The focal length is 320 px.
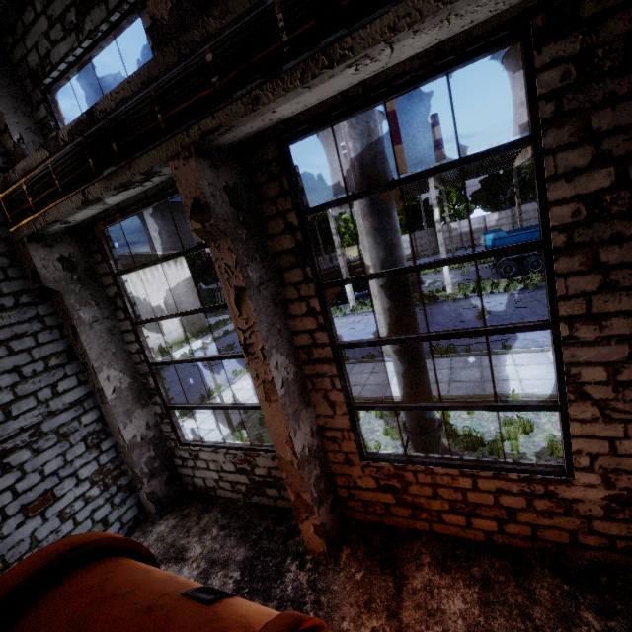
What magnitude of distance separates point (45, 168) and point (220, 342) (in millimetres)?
21593

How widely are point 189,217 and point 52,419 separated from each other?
510 centimetres

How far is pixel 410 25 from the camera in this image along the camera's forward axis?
255 centimetres

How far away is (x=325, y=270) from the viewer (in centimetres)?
2641

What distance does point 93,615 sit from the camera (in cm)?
306

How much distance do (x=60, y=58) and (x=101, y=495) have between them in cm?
820

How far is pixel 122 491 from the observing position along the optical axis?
22.8 feet

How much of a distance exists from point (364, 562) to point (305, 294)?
437 cm

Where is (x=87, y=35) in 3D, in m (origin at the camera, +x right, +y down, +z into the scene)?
(-3.63, -4.46, 5.02)

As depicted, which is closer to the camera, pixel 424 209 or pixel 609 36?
pixel 609 36

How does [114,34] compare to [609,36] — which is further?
[114,34]

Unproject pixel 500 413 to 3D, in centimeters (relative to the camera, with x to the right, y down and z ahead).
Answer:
(490, 259, 841)

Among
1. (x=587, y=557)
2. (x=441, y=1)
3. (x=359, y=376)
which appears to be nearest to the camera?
(x=441, y=1)

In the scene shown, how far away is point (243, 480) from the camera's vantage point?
681cm

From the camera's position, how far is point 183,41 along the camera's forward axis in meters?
3.37

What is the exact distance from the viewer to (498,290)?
1895cm

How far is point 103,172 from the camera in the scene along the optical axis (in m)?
4.43

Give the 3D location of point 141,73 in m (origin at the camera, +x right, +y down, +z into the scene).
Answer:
(-2.04, -2.83, 3.69)

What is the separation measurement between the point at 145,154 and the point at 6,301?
13.6 ft

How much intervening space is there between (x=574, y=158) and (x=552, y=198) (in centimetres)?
39

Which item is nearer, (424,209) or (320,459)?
(320,459)

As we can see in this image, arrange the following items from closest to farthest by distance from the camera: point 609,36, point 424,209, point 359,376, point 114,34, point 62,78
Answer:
point 609,36
point 114,34
point 62,78
point 359,376
point 424,209

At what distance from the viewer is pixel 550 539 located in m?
4.39
